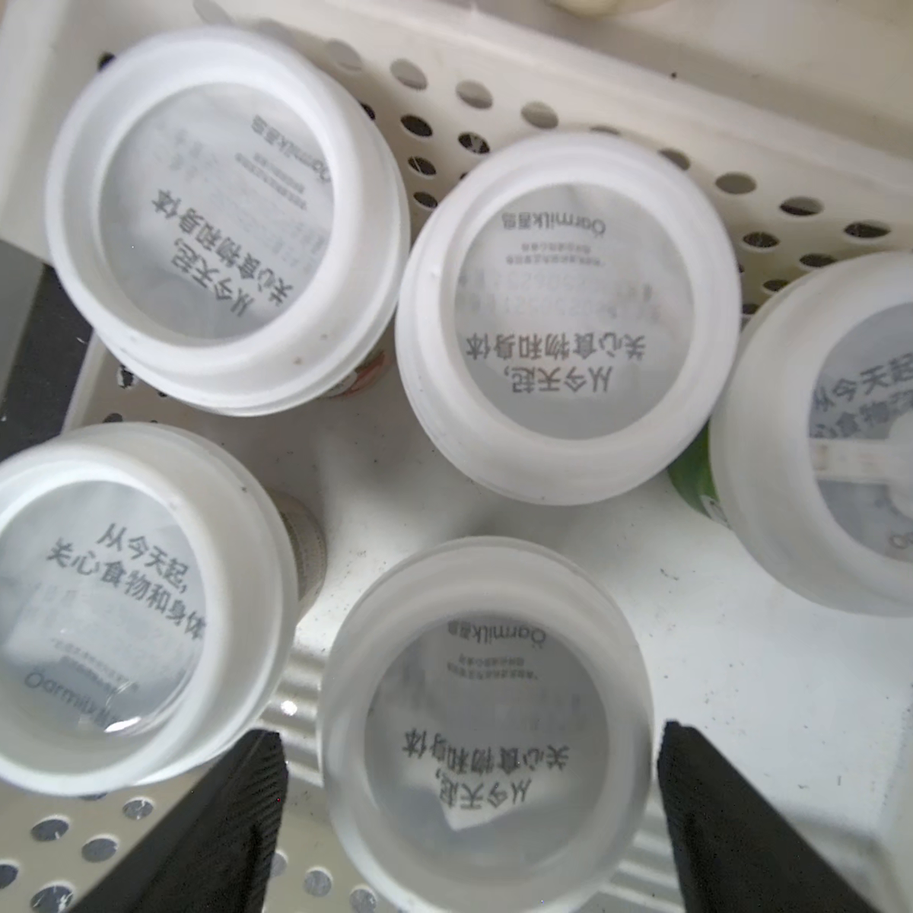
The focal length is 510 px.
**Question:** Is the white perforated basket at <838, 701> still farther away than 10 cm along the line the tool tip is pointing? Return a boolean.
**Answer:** false

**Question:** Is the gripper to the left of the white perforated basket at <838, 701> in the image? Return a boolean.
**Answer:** true

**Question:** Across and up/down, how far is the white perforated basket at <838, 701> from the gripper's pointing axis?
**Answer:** right 12.5 cm, down 5.9 cm

